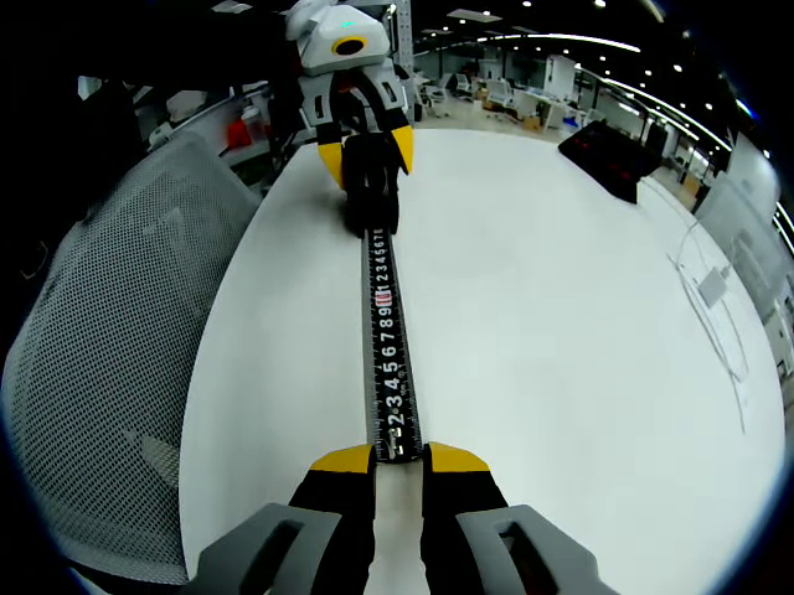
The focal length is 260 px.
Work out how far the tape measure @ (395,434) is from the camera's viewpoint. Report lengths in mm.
123 mm
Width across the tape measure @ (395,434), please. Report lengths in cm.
2.5 cm
